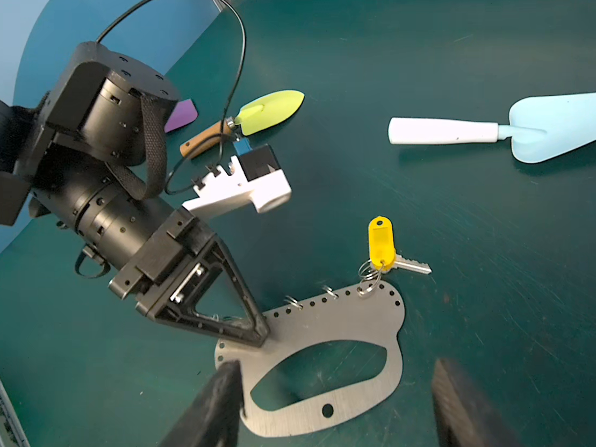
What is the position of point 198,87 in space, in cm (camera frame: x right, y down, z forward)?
(-17.5, -23.1, 64.2)

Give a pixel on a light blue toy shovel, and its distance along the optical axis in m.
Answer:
(540,129), 0.296 m

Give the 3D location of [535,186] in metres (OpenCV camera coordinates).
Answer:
(0.201, -0.030, 0.286)

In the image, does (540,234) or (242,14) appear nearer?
(540,234)

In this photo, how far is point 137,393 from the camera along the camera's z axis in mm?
381

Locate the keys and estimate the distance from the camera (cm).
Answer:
(381,241), 32.2 cm

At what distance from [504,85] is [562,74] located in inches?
2.07

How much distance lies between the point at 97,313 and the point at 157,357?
12.3 centimetres

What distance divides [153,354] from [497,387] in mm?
311

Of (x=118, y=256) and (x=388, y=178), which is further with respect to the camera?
(x=388, y=178)

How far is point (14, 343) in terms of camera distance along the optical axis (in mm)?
506

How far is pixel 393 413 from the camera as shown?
10.51 inches

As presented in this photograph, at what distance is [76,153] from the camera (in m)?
0.265

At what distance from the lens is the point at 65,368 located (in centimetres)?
44.1

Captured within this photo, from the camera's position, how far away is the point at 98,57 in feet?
0.767

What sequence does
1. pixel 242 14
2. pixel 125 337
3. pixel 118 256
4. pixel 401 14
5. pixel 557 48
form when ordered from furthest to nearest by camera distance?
pixel 242 14 > pixel 401 14 > pixel 125 337 > pixel 557 48 > pixel 118 256

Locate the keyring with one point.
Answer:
(320, 322)

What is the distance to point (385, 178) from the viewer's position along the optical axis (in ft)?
1.186

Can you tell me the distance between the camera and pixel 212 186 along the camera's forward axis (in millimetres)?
283

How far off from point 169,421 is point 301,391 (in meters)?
0.126
